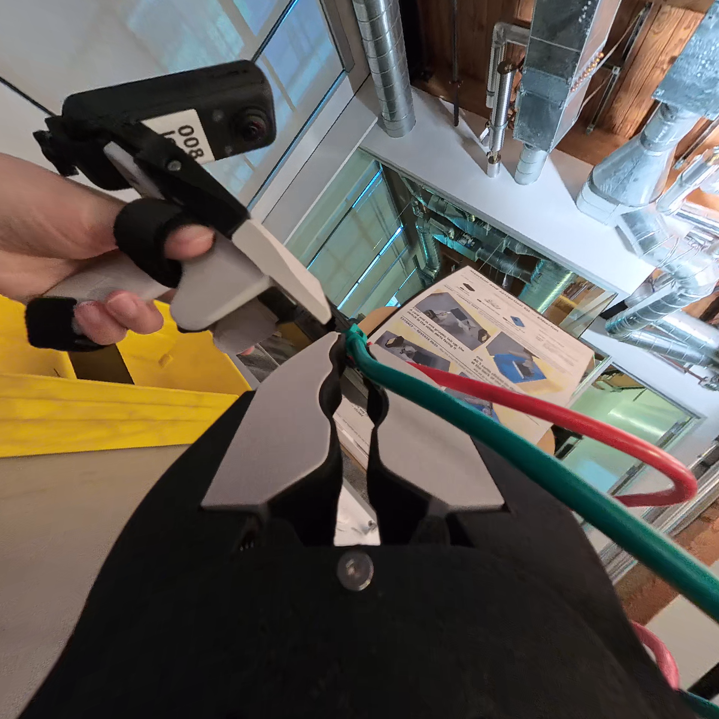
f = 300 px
Q1. Where along the depth axis is the spot at pixel [709, 366], counting from the camera?
(A) 4.7 metres
(B) 2.7 metres
A1. B

Q2. The spot at pixel [266, 46] to the spot at pixel [713, 83], how far?
(A) 2.9 metres
(B) 1.6 metres
A2. A

Q3. From the camera, how far is the spot at pixel [683, 217]?
(A) 4.1 metres
(B) 2.0 metres
(C) 8.4 metres
A3. B

Q4. i need the depth for the spot at pixel [561, 157]
(A) 3.9 metres
(B) 1.7 metres
(C) 2.6 metres
(D) 1.1 metres
A4. C

Q5. How much extra distance from the camera does the spot at pixel [447, 24] have compared with the spot at pixel [627, 518]?
(A) 2.6 metres
(B) 1.1 metres
(C) 1.7 metres
A5. A

Q6. Please tell me the depth of the spot at pixel [713, 83] as seen from the camera.
(A) 2.5 metres
(B) 1.4 metres
A6. B

Q7. What is the distance between the camera and the spot at pixel [266, 46]?
(A) 4.1 metres
(B) 2.4 metres
A7. B

